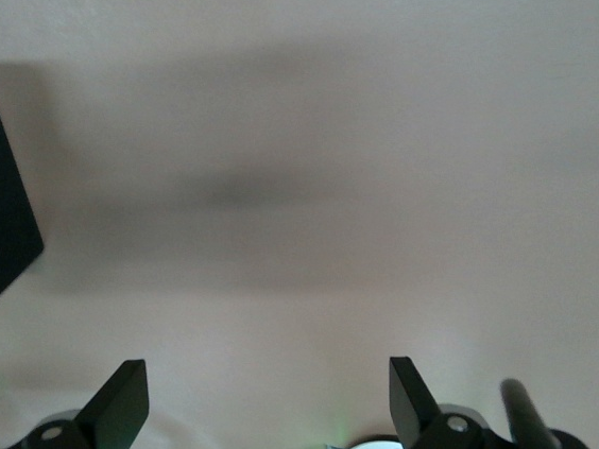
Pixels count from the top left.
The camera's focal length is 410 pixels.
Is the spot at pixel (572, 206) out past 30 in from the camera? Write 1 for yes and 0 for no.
0

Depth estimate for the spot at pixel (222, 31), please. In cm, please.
36.3 cm.

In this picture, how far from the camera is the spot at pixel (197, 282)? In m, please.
It's 0.510 m away.

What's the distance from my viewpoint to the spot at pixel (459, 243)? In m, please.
I'd say 0.434 m.

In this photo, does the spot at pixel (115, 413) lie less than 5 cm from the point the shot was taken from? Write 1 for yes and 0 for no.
0

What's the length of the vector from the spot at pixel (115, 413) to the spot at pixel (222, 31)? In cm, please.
Roughly 33.3 cm in a straight line.

